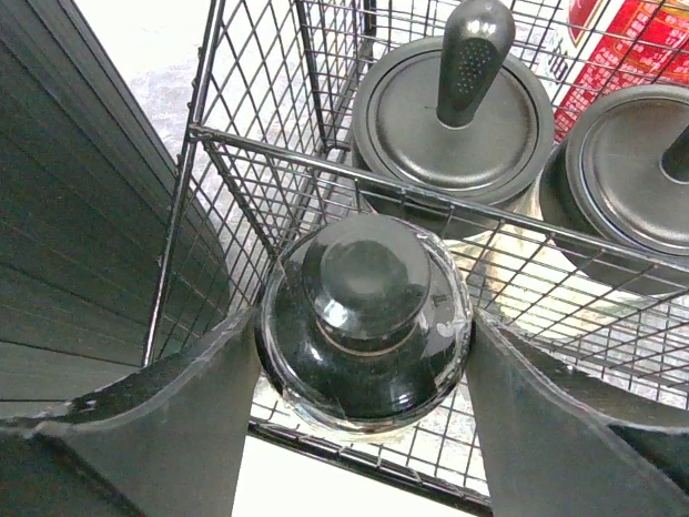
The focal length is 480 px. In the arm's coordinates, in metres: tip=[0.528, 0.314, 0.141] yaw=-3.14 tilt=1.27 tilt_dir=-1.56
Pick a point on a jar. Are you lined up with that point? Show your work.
Jar: at (364, 326)
Spot straight below the gripper: (362, 317)
Offset right in the image ≈ 0.002 m
Offset up in the image ≈ -0.017 m
Image right, in the arm's axes = (cos(yaw), sin(yaw)) = (cos(-3.14), sin(-3.14)) = (-1.000, -0.002)
Image up, in the arm's axes = (-sin(yaw), cos(yaw)) = (0.002, -1.000)
Move = offset right × image right + offset up × image up = 0.002 × (-1.000, -0.002) + (-0.017) × (0.002, -1.000) = (-0.002, 0.017) m
Goal = tip + move = (0.528, 0.314) + (-0.002, 0.017) = (0.526, 0.331) m
Distance to move = √((-0.002)² + 0.017²) = 0.017 m
Lined up (within 0.02 m)? 0.017 < 0.02, so yes
